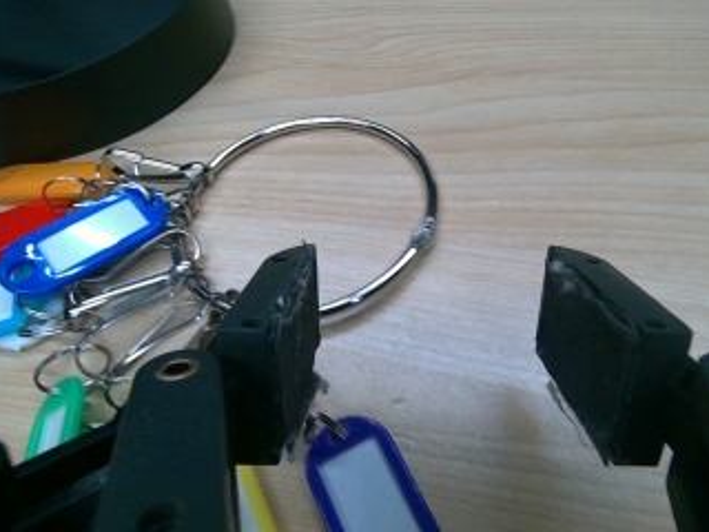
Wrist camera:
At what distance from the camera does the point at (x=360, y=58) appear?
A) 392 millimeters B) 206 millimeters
B) 206 millimeters
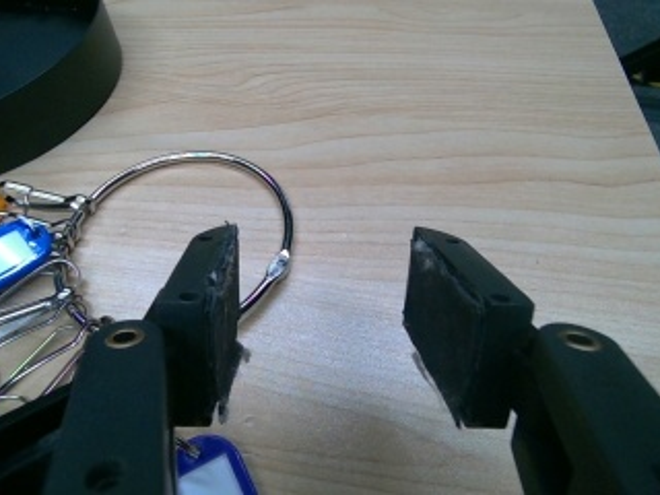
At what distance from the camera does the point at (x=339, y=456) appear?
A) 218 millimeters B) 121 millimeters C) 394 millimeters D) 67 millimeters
B) 121 millimeters
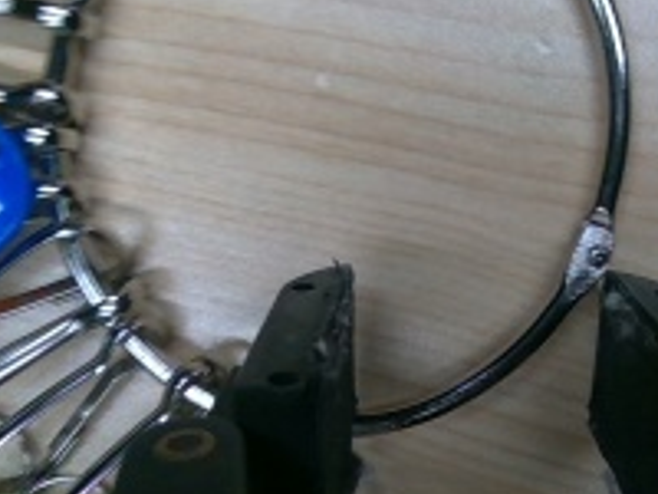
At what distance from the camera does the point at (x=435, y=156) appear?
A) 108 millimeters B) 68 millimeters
A) 108 millimeters
